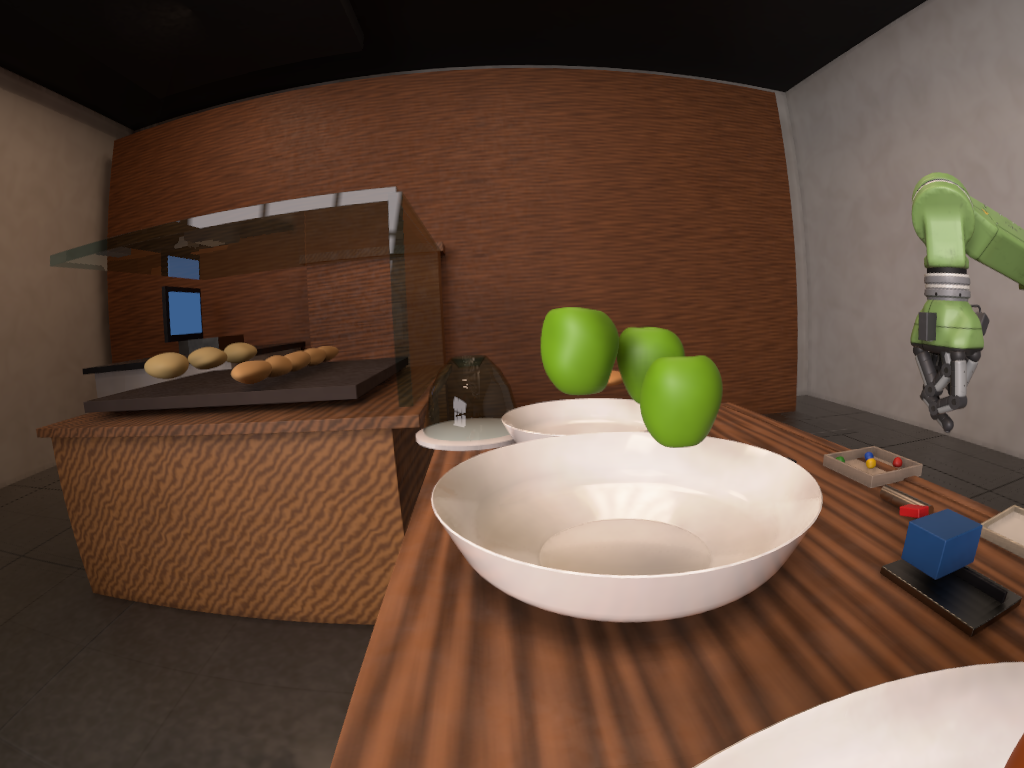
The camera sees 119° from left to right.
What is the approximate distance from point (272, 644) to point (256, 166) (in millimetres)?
4414

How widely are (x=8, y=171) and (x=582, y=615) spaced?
5.938 metres

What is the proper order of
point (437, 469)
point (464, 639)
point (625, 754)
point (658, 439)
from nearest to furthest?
point (625, 754) → point (464, 639) → point (658, 439) → point (437, 469)

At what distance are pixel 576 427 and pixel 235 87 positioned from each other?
5.827 meters

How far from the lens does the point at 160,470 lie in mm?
1542

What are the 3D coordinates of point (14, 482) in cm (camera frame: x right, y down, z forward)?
(-477.7, 94.6, 292.5)

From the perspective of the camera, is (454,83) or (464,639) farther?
(454,83)

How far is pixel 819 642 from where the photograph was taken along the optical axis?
15.77 inches

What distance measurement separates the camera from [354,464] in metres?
1.581

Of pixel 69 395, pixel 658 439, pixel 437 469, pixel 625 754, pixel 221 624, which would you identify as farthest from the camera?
pixel 69 395

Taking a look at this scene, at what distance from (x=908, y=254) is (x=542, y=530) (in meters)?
5.029

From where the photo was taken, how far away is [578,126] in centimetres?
426.4

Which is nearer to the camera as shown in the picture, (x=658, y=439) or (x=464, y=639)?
(x=464, y=639)

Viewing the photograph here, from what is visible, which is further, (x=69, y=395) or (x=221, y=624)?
(x=69, y=395)

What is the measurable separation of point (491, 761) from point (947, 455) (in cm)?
426.4

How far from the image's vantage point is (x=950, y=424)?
41.8 centimetres

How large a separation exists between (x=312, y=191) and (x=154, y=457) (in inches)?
135.99

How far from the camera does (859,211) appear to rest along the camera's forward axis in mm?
4247

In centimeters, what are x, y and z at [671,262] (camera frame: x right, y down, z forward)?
(154.2, -117.5, 449.5)

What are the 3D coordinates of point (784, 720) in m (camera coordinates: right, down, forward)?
(0.152, 0.188, 0.200)

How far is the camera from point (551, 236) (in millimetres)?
4401

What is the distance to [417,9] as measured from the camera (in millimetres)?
3598

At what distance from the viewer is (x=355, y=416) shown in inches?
60.43
